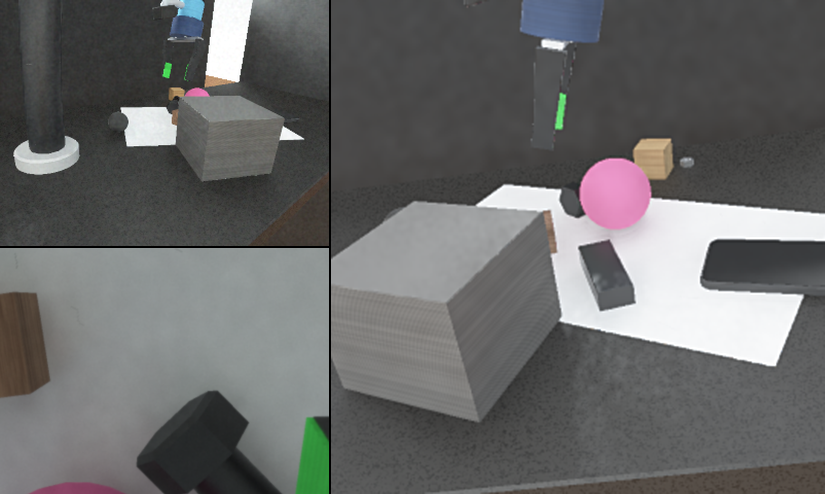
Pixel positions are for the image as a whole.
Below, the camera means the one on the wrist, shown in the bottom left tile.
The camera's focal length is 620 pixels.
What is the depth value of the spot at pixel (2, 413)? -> About 8.5 in from the camera.
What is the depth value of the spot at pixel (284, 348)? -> About 8.3 in from the camera.
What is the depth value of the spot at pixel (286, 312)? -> About 8.3 in from the camera.
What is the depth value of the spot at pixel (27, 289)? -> About 8.3 in from the camera.
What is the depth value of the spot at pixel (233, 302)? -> About 8.3 in from the camera.
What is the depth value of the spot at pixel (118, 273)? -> About 8.3 in from the camera.
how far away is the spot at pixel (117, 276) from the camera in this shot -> It's roughly 8.3 in from the lens.
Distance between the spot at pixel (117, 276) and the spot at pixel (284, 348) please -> It comes to 2.4 in.
